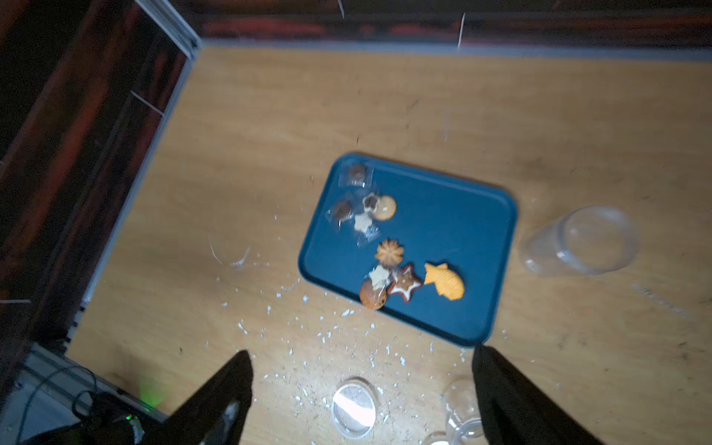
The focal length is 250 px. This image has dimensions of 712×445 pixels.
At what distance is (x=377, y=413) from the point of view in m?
0.35

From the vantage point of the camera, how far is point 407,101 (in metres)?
0.46

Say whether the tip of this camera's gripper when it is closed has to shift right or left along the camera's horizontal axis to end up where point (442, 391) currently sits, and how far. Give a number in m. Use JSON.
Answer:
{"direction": "right", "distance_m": 0.110}

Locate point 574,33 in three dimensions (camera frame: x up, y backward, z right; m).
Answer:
(0.284, -0.405, 0.348)

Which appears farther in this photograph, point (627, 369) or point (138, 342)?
point (138, 342)

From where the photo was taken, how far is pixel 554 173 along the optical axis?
0.37 metres

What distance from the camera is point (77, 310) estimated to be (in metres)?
0.55

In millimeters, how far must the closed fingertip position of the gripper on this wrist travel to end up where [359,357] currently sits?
311

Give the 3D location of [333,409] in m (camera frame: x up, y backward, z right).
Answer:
(-0.257, -0.363, -0.039)

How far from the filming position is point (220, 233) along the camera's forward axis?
48.1cm

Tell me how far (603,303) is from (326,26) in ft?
2.11

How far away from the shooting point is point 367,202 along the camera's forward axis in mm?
418

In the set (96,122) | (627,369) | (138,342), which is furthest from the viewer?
(96,122)

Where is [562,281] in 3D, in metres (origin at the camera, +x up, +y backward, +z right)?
(-0.077, -0.339, 0.275)

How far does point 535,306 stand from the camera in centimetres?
33.8

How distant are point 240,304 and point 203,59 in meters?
0.57

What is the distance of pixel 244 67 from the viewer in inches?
22.80

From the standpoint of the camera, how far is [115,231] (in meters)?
0.56

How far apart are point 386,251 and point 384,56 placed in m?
0.37

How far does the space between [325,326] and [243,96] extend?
0.49m

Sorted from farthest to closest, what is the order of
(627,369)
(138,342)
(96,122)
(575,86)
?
(96,122) → (138,342) → (575,86) → (627,369)

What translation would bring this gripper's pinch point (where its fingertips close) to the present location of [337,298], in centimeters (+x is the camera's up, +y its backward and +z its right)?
(-6.6, -30.6, -3.8)

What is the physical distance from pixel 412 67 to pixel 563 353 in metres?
0.49

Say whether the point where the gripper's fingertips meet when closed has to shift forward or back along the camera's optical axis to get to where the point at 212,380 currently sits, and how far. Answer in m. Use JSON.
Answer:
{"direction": "back", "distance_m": 0.018}

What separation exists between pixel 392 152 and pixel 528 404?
1.328 ft

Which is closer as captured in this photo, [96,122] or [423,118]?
[423,118]

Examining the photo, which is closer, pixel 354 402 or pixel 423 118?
pixel 354 402
